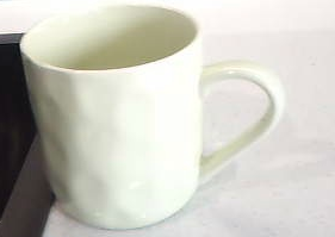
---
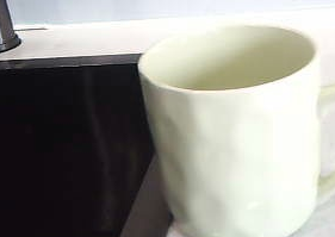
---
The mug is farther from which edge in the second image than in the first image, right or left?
left
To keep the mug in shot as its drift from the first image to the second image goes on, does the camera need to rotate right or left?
right
